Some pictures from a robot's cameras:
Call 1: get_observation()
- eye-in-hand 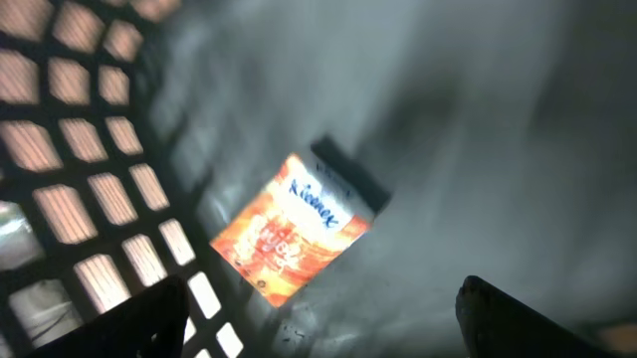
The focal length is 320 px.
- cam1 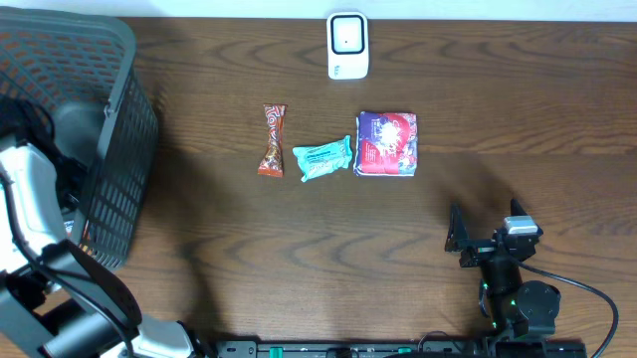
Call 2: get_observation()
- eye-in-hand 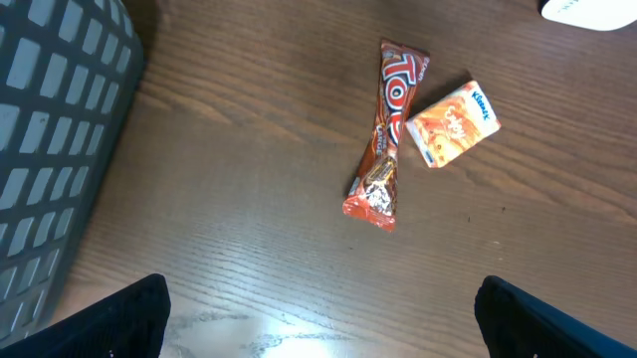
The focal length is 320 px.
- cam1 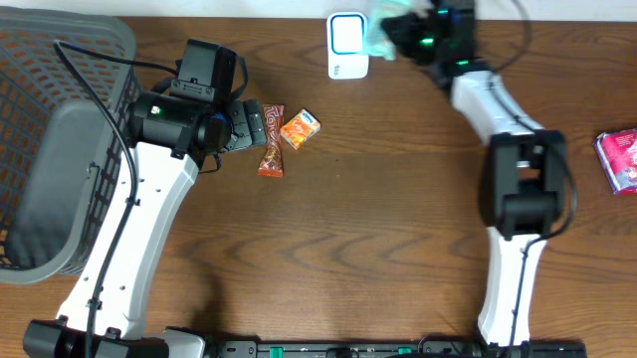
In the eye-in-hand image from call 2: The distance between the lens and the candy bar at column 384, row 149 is 12.0 inches.
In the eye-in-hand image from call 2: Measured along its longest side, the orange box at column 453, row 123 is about 3.1 inches.
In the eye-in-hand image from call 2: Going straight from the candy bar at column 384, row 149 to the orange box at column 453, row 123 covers 2.7 inches.
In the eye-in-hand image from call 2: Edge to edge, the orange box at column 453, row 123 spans 2.1 inches.
